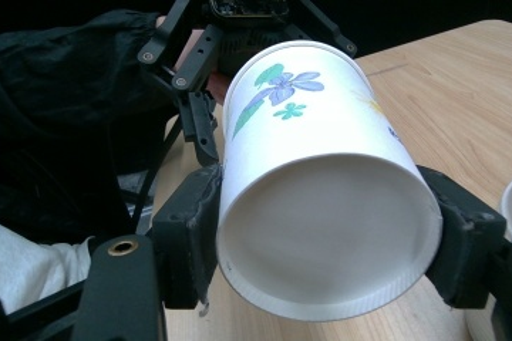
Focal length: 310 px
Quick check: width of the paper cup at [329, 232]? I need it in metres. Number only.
0.048

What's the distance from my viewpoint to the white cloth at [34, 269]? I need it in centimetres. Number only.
26.9

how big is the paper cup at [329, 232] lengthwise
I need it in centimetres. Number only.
8.6

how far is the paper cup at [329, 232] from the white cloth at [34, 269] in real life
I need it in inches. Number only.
12.3

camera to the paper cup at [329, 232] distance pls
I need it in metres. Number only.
0.072

